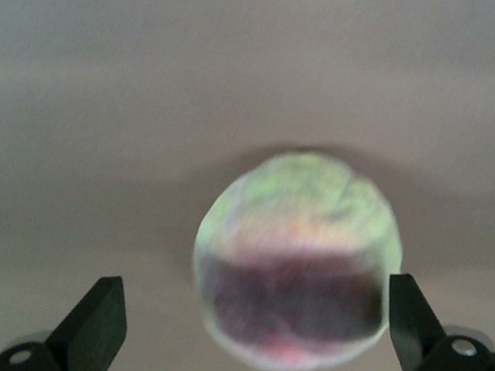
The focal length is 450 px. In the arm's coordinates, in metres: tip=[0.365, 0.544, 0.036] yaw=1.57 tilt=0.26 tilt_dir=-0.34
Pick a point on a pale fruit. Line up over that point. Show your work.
Pale fruit: at (297, 262)
Going straight down, the gripper lands at: (257, 283)
Error right in the image ≈ 0.015 m
Error up in the image ≈ 0.019 m
Image right, in the arm's axes = (cos(yaw), sin(yaw)) = (cos(1.57), sin(1.57)) = (0.001, 1.000)
Image up, in the arm's axes = (-sin(yaw), cos(yaw)) = (-1.000, 0.001)
Move = error right × image right + error up × image up = 0.015 × (0.001, 1.000) + 0.019 × (-1.000, 0.001) = (-0.019, 0.015) m
Goal = tip + move = (0.365, 0.544) + (-0.019, 0.015) = (0.346, 0.559) m
Distance to move = √((-0.019)² + 0.015²) = 0.024 m
Lined up before the move (within 0.02 m)? 0.024 ≥ 0.02, so no
